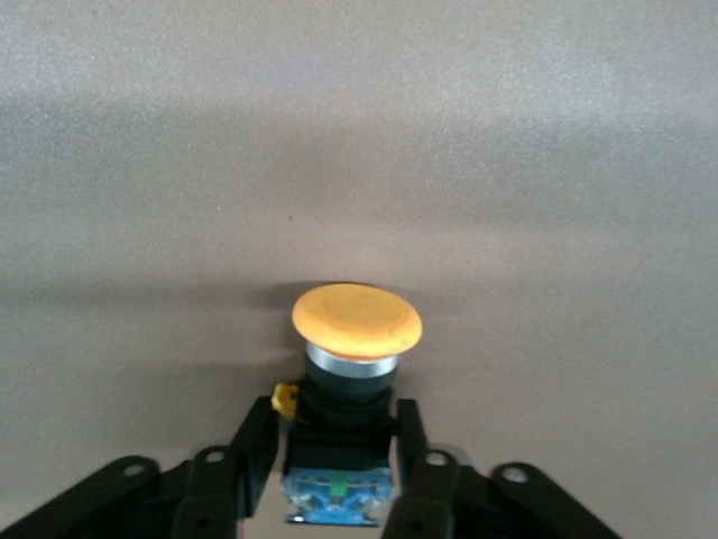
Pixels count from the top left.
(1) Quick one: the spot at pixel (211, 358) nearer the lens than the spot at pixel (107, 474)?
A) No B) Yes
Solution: A
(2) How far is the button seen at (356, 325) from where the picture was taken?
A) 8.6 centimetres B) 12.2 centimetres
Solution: B
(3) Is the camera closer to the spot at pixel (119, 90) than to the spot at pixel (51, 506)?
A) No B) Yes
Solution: A
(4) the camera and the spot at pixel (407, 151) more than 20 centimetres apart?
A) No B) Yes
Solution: A
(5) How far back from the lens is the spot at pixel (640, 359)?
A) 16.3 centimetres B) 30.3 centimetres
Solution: A
